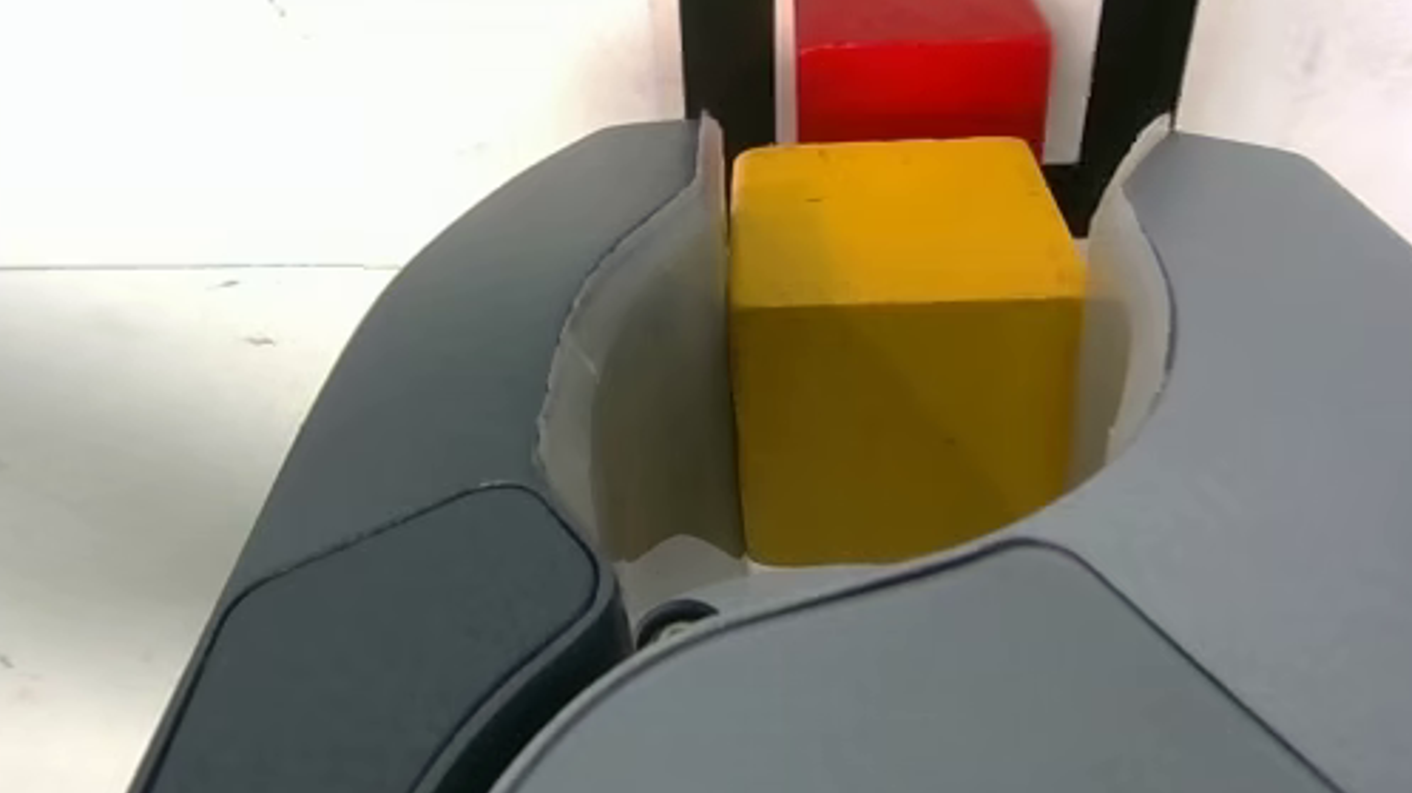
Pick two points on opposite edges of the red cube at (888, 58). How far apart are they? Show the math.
Actual span ≈ 3.9 cm
Edge pixels: (796, 58), (1049, 58)
Span in the image = 1049 − 796 = 253 px
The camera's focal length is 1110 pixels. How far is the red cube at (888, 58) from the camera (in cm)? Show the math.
Depth = focal length × actual span ÷ span in the image = 1110 × 3.9 ÷ 253 = 17.1 cm
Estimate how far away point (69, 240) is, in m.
0.241
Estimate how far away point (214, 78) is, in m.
0.219
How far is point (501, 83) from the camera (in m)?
0.219
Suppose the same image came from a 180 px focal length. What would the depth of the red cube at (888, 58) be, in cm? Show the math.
Depth = focal length × actual span ÷ span in the image = 180 × 3.9 ÷ 253 = 2.8 cm
